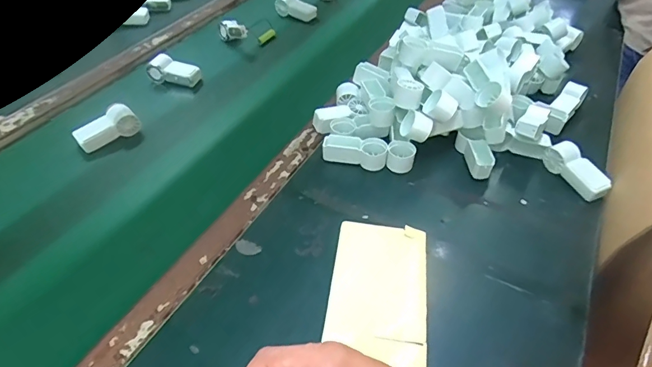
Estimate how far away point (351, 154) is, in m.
0.619
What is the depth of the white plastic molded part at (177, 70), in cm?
80.5
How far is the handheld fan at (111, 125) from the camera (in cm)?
68.0
